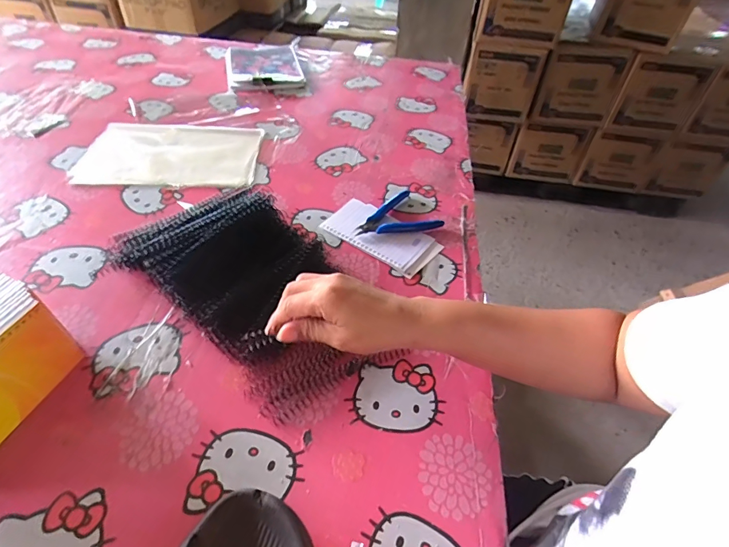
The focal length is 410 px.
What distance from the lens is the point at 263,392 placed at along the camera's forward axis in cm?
38.3

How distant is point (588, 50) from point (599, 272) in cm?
86.0

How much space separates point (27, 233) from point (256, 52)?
2.120ft

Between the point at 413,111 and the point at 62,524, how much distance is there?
2.569ft

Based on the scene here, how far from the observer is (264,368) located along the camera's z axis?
1.308ft

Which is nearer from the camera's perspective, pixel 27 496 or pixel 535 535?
pixel 27 496

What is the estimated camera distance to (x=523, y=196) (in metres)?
2.03

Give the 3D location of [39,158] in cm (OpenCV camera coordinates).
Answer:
(-49.3, -17.4, 62.0)

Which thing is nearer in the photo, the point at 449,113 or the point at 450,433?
the point at 450,433

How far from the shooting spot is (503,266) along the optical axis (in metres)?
1.76

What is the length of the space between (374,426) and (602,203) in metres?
2.06

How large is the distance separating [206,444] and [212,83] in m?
0.75

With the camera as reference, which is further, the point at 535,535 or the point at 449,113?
the point at 449,113

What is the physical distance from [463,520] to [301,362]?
7.69 inches

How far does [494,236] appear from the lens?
1.88m

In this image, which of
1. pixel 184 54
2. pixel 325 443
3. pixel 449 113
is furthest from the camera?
pixel 184 54

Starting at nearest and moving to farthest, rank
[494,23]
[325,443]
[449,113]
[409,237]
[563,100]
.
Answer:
[325,443] → [409,237] → [449,113] → [494,23] → [563,100]

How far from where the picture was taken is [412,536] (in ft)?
1.04

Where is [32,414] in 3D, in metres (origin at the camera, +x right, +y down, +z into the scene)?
(-0.295, 0.125, 0.362)

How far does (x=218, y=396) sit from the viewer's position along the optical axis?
382mm

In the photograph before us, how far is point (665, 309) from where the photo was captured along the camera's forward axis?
332 mm

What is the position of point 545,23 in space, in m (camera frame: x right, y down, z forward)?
(0.644, -0.891, 1.456)

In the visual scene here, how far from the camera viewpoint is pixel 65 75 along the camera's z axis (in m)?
0.83
